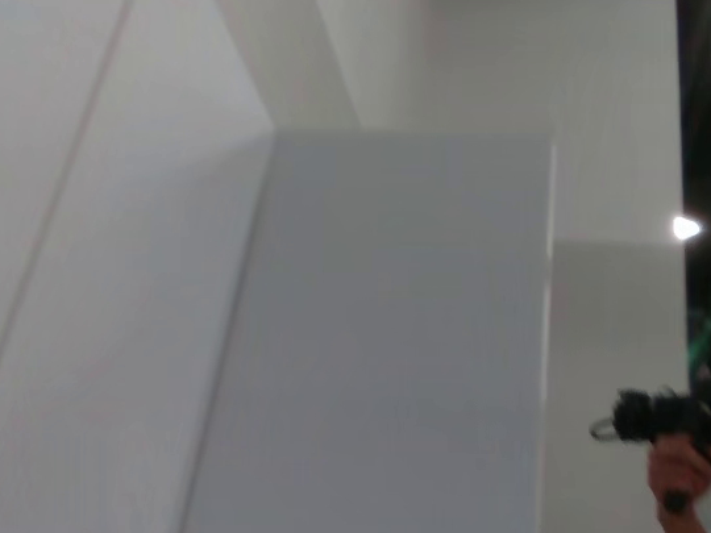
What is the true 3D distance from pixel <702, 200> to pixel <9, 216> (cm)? 462.8 cm
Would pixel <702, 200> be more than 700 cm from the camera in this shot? no
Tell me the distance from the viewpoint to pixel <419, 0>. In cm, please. I'd estimate 223.3 cm.
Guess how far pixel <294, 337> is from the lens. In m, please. Looks like 0.976 m.
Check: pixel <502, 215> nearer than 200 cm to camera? yes
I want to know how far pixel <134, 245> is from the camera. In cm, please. It's about 79.0 cm away.
